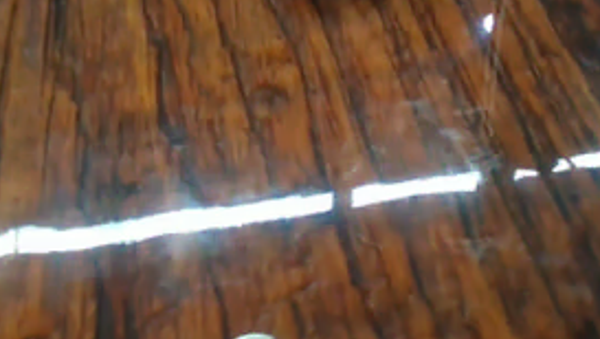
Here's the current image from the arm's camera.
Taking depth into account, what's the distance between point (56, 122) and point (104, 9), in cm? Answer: Estimated: 7.5 cm.
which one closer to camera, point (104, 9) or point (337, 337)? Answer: Point (337, 337) is closer to the camera.
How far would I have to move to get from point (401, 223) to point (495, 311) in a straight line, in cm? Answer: My estimate is 5.0 cm.
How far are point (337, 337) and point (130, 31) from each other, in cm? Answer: The distance is about 19.5 cm.
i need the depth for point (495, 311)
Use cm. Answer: The depth is 35.2 cm.
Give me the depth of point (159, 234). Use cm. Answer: Roughly 38.7 cm from the viewpoint.
